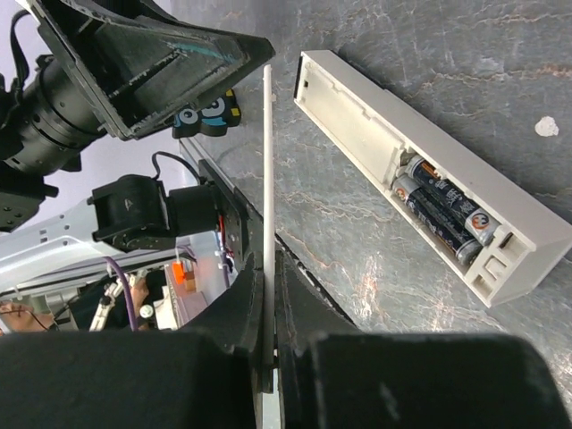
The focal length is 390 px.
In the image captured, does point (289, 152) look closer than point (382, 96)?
No

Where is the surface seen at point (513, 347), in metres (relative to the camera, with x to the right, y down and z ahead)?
(0.020, 0.011, 0.034)

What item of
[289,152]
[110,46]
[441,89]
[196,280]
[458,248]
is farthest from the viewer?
[196,280]

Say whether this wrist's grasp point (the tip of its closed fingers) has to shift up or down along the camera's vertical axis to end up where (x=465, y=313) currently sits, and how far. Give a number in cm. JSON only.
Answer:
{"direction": "down", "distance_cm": 2.4}

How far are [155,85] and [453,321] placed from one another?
7.81 inches

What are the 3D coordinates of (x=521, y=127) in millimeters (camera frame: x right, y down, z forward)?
(77, -29, 128)

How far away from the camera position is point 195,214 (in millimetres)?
478

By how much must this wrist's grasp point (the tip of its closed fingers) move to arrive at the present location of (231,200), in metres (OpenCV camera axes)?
(-0.058, -0.034, 0.306)

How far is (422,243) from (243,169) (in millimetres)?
264

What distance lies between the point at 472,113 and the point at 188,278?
2.780 ft

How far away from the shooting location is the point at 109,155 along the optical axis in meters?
0.711

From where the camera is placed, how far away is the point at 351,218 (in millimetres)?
234

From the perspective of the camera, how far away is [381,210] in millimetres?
206

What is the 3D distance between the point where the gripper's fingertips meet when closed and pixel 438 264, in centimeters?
7.9

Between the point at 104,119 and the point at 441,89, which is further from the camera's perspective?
the point at 104,119

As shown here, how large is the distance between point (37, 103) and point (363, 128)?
0.223 metres

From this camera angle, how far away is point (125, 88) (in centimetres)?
21.7

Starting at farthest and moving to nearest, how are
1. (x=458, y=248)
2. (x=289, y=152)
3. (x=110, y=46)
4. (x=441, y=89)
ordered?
1. (x=289, y=152)
2. (x=110, y=46)
3. (x=441, y=89)
4. (x=458, y=248)

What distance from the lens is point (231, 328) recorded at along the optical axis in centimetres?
7.7

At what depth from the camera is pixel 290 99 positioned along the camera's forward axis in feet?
0.913

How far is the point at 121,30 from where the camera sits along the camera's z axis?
8.26 inches

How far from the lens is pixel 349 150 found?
0.602ft

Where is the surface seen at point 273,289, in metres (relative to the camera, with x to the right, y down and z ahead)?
(-0.004, 0.020, 0.103)

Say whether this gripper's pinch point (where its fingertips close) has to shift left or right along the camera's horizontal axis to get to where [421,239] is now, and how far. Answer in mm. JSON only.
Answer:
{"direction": "right", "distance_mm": 69}

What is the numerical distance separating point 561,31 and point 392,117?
0.057 m

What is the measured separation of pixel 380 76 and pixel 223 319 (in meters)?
0.150

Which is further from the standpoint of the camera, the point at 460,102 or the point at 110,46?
the point at 110,46
